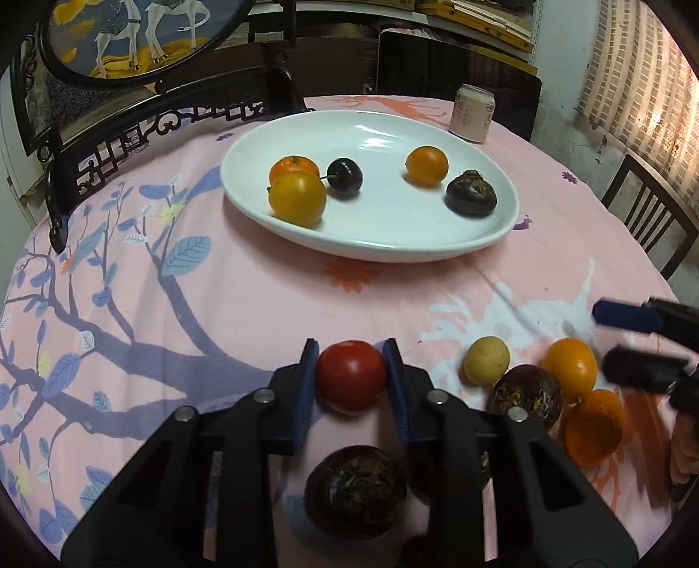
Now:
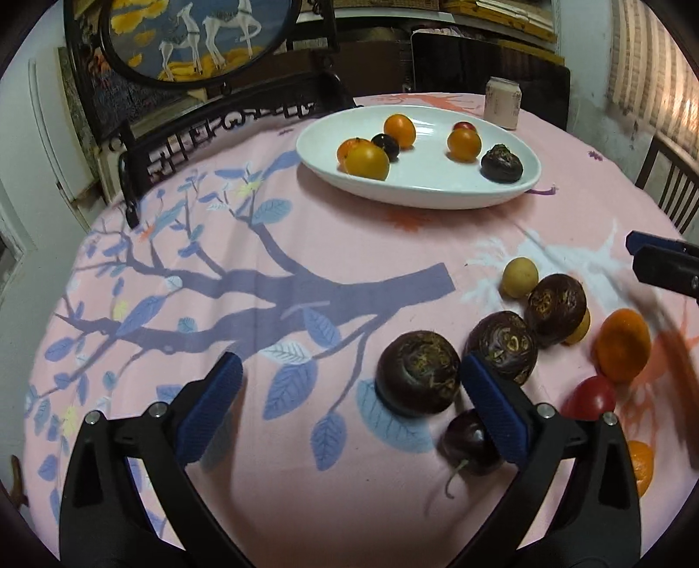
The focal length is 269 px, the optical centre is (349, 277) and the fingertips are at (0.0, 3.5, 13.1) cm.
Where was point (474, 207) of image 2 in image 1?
[434, 260]
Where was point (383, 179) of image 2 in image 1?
[316, 224]
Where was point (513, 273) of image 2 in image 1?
[478, 360]
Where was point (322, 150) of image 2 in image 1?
[254, 169]
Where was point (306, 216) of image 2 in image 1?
[225, 266]
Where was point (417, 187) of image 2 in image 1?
[360, 242]
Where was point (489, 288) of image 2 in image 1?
[448, 373]
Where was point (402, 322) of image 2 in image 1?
[336, 425]
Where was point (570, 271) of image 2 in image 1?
[543, 338]
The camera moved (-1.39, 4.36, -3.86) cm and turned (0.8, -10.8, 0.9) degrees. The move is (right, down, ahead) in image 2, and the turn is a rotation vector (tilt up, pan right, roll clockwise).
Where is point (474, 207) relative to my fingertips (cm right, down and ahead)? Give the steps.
Match in image 1: (434, 260)
Lens distortion: too large to triangulate
Depth ≈ 18.0 cm
Right of the camera ≈ 9.3 cm
Down from the camera ≈ -5.2 cm
Offset = (right, down, depth) − fingertips = (9.3, -5.2, 18.0) − (0.0, 3.5, 13.1) = (9.3, -8.7, 4.9) cm
If I closed now, would that point be between the fingertips? no
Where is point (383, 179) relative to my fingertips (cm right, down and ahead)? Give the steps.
Match in image 1: (316, 224)
Lens distortion: too large to triangulate
Depth ≈ 21.2 cm
Right of the camera ≈ 2.8 cm
Down from the camera ≈ -8.2 cm
Offset = (right, down, depth) − fingertips = (2.8, -8.2, 21.2) − (0.0, 3.5, 13.1) = (2.8, -11.7, 8.1) cm
If I closed now, would that point be between the fingertips? no
